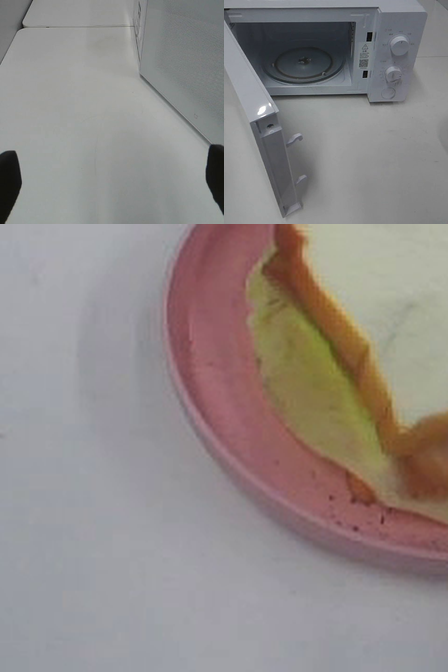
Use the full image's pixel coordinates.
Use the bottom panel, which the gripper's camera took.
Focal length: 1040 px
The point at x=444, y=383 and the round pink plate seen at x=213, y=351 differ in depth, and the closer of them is the point at x=444, y=383.
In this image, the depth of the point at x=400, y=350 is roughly 380mm.
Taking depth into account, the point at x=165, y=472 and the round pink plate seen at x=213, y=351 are 58mm apart.
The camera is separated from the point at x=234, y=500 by 405mm.
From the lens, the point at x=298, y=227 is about 413mm away.
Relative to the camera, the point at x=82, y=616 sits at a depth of 380mm.
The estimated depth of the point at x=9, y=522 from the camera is 398mm.
